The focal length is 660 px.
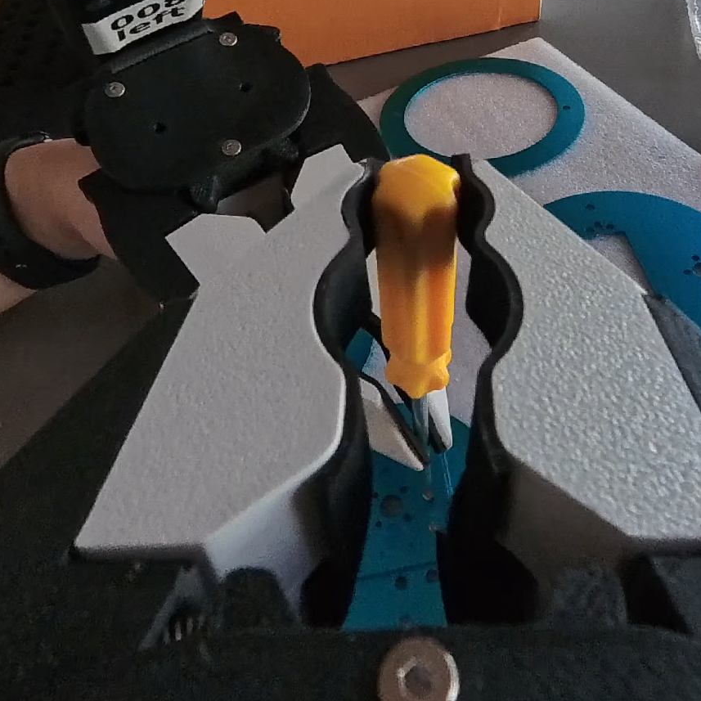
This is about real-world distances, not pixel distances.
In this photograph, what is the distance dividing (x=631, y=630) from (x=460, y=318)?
0.235 m

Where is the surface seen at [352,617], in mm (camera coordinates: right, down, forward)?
(3, 80, 229)

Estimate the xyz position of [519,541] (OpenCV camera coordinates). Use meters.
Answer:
(0.019, 0.020, 0.077)

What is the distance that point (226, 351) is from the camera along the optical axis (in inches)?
3.54

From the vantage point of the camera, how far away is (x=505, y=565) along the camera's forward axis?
0.226 metres

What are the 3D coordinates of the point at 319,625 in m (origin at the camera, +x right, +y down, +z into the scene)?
(-0.007, 0.082, 0.230)

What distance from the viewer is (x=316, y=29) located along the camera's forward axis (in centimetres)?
40.5

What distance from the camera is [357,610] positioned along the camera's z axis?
0.229 m

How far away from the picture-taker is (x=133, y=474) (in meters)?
0.077

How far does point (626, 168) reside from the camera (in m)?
0.319

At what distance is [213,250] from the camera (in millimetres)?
202

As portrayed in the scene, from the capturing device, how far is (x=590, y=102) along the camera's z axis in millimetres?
356

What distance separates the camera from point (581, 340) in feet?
0.281
